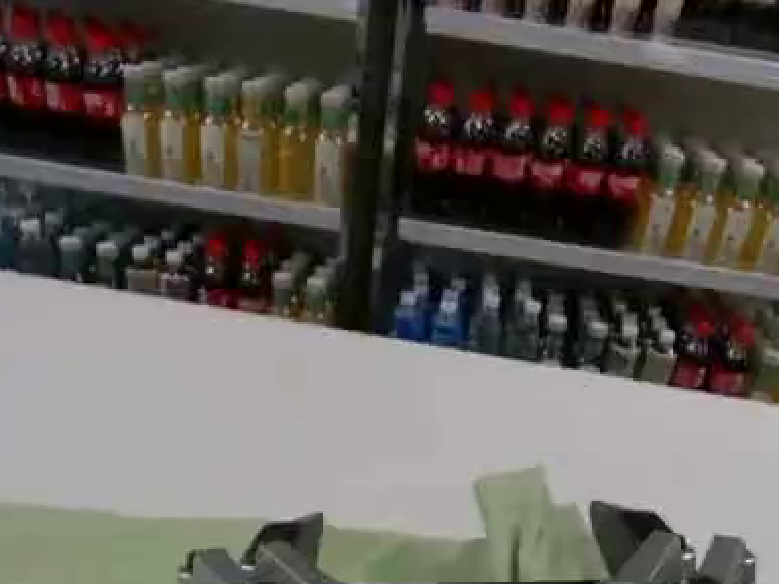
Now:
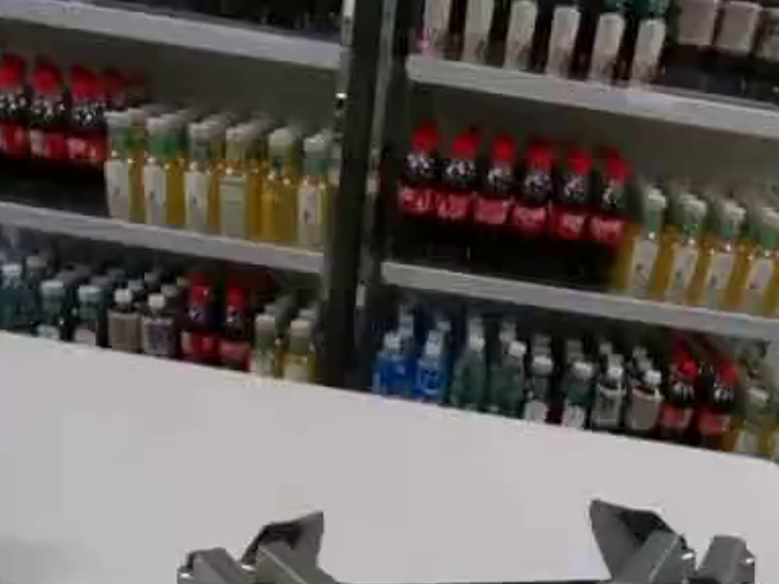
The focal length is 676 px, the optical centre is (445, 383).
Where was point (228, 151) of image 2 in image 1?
[245, 105]
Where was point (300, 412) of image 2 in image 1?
[328, 356]
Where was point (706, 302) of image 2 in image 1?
[723, 260]
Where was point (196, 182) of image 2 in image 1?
[212, 136]
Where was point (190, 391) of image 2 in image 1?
[221, 336]
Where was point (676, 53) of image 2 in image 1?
[698, 4]
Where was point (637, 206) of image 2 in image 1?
[655, 163]
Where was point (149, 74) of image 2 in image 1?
[163, 27]
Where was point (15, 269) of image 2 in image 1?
[33, 225]
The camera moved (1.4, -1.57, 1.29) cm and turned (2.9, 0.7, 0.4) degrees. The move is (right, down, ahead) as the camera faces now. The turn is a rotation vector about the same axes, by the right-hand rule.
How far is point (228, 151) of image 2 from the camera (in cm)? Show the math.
In image 1: (245, 105)
Lens distortion: small
Corrected for the turn = (245, 105) rotated by (-2.9, -0.7, -0.4) degrees = (238, 145)
Shift in x = 238 − 228 = 10 px
Pixels from centre = 238 − 445 = -207 px
Depth = (focal length × move right − pixels from centre × move ahead) / shift = (676 × 1.4 − (-207) × 1.29) / 10 = (946.4 − (-267.03)) / 10 = 1213.43 / 10 = 121.3 cm
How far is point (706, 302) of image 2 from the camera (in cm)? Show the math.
In image 1: (723, 260)
Lens distortion: small
Corrected for the turn = (723, 260) rotated by (-2.9, -0.7, -0.4) degrees = (711, 294)
Shift in y = 294 − 302 = -8 px, too small to triangulate
Depth by eye ≈ 126.4 cm
